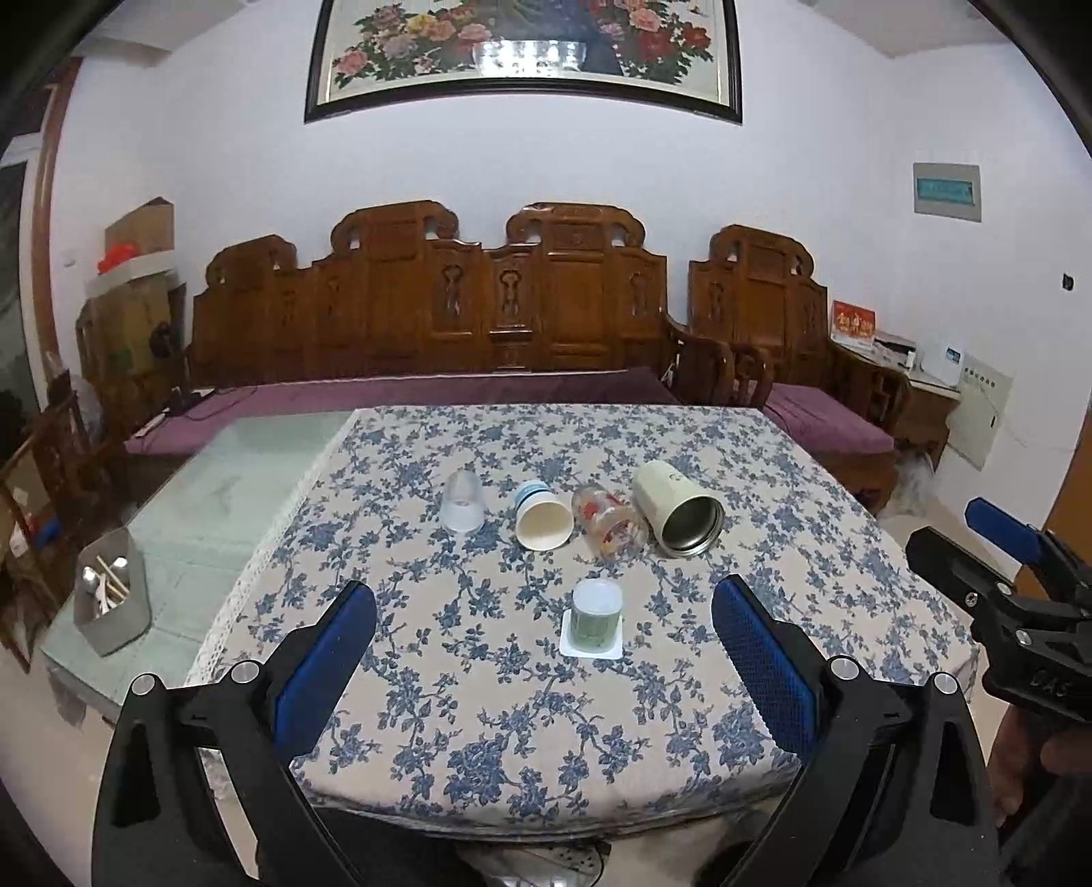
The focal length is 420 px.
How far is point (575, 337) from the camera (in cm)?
152.3
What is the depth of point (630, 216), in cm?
137.7
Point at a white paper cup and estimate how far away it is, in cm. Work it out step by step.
Location: (544, 518)
Edge pixels: (516, 516), (571, 513)
Apparent span = √((571 − 516)² + (516 − 513)²) = 55 px
Real span ≈ 6.8 cm
Distance from the camera = focal length × real span ÷ apparent span = 420 × 6.8 ÷ 55 = 51.9 cm
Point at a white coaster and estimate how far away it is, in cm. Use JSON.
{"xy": [566, 648], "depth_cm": 39.1}
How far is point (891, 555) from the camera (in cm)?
48.2
